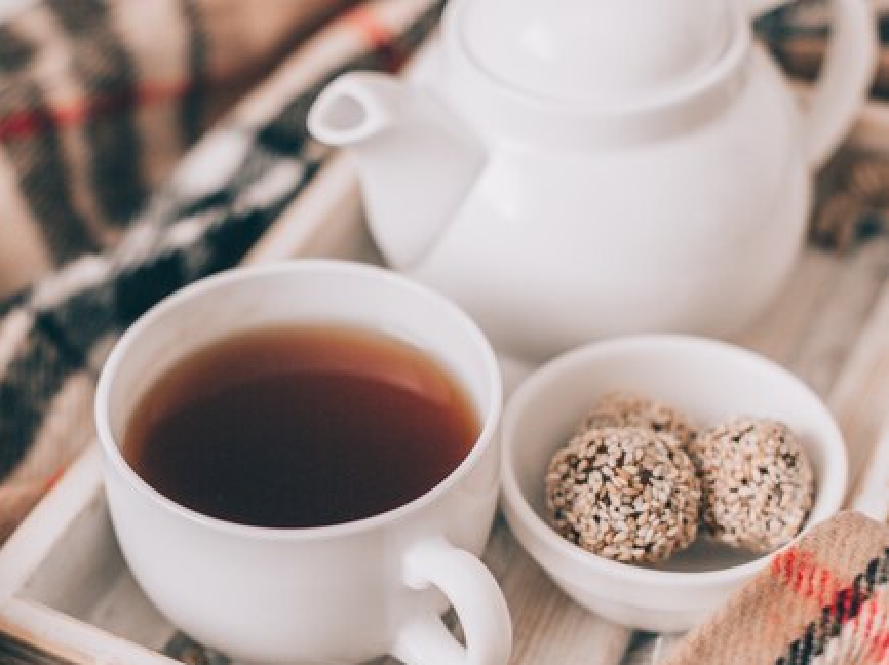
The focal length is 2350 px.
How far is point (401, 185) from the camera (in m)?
0.639
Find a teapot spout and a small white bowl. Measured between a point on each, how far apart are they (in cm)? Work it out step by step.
Teapot spout: at (401, 159), depth ≈ 63.4 cm
Small white bowl: at (707, 405), depth ≈ 63.3 cm
Offset across the image ≈ 10.6 cm
Depth offset = 63.4 - 63.3 = 0.1 cm
Distance = √(offset across the image² + depth offset²) = √(10.6² + 0.1²) = 10.6 cm
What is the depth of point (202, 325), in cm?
62.2
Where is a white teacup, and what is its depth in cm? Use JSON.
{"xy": [325, 561], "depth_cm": 55.0}
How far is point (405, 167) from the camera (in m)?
0.636
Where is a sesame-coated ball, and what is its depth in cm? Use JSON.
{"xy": [625, 493], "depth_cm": 58.8}
